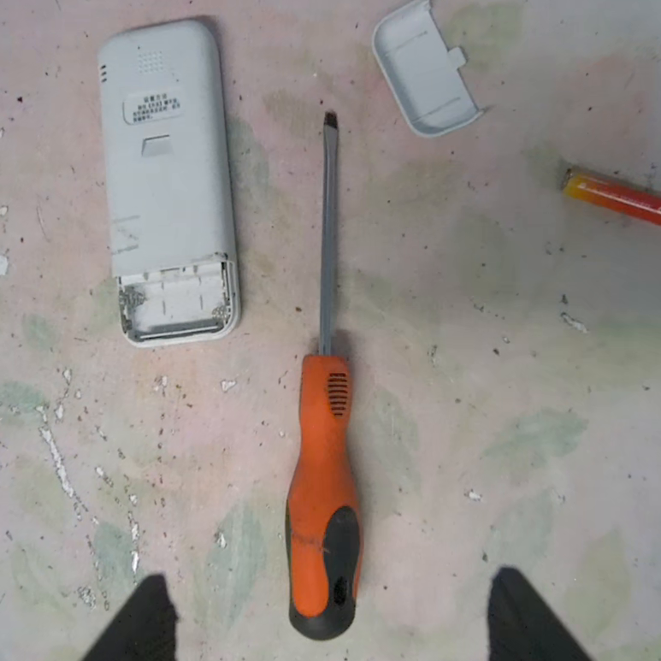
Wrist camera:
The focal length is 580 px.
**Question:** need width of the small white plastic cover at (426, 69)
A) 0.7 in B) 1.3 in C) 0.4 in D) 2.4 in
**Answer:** B)

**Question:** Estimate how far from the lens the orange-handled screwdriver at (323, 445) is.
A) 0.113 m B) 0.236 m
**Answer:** B)

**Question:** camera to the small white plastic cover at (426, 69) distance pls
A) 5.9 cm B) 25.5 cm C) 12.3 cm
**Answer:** B)

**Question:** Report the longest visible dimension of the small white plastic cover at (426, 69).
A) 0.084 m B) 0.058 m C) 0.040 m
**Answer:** B)

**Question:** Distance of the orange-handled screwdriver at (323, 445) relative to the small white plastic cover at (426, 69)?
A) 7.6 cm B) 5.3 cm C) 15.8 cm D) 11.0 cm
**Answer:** C)

